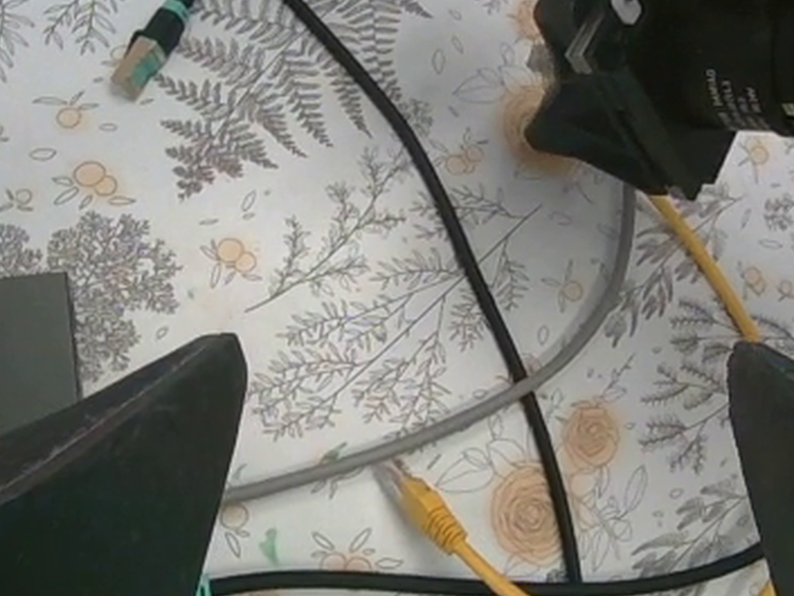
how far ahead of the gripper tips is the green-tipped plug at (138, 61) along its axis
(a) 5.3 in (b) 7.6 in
(b) 7.6 in
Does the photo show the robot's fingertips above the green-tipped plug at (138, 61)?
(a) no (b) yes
(a) no
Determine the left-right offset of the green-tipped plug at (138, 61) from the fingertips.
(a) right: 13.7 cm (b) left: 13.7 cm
(b) left: 13.7 cm
